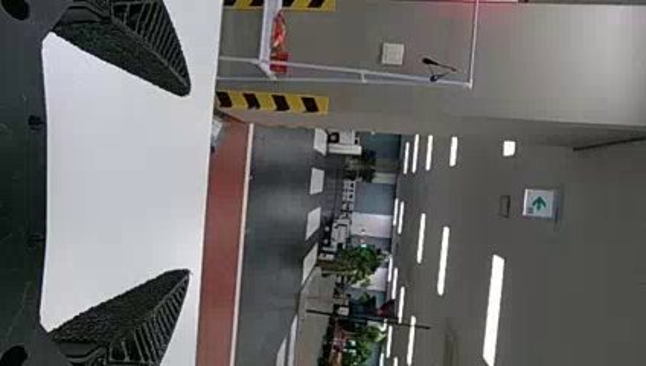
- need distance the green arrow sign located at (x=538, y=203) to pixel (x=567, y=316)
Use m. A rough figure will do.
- 0.9 metres
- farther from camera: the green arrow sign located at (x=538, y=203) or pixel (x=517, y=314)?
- Pixel (x=517, y=314)
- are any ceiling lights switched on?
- yes, several are lit
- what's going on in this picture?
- it's a sideways view from a gripper with two black ridged fingers, looking into a large indoor space with a dark floor, a reddish strip, plants and rows of ceiling lights.
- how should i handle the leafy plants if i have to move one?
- gently, without crushing the leaves
